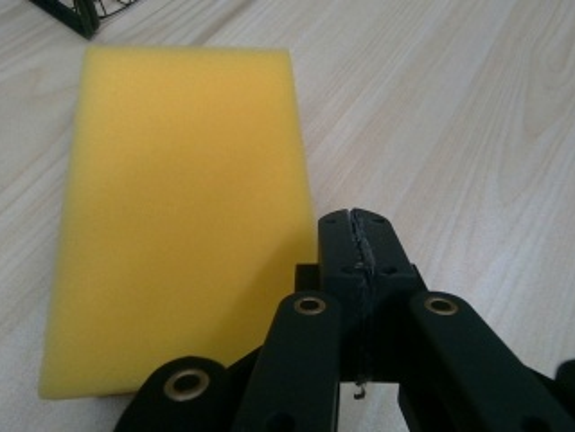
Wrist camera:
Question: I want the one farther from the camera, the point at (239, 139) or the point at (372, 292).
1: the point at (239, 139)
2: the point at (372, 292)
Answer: 1

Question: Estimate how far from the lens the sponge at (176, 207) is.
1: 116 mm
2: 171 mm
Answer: 1

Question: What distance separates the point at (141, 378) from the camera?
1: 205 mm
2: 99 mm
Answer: 2

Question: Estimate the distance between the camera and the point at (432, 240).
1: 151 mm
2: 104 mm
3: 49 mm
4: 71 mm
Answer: 1

